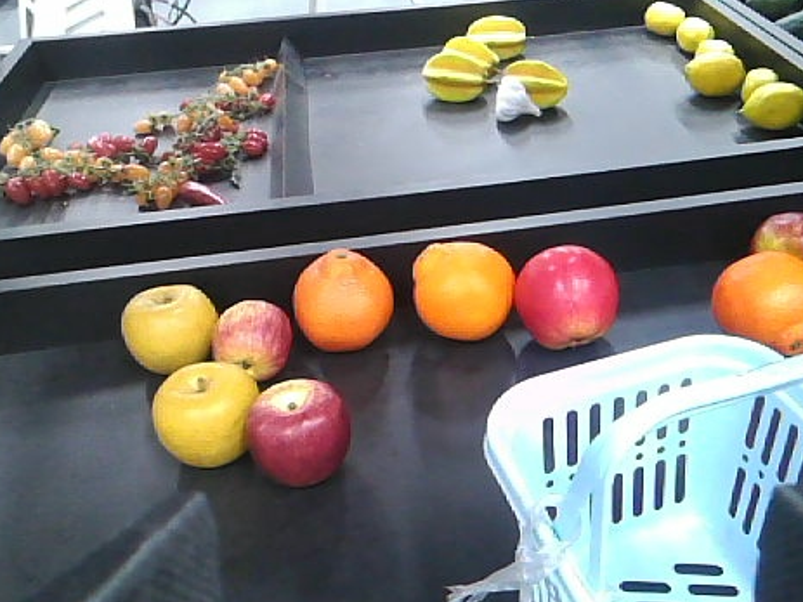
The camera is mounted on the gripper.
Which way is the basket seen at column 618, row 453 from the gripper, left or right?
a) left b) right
b) right
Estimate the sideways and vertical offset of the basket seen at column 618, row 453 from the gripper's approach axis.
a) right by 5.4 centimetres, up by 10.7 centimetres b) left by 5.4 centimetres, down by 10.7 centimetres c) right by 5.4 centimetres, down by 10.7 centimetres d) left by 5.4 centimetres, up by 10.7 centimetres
c) right by 5.4 centimetres, down by 10.7 centimetres
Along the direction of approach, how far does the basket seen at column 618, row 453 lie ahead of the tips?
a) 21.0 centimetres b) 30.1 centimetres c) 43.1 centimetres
a) 21.0 centimetres
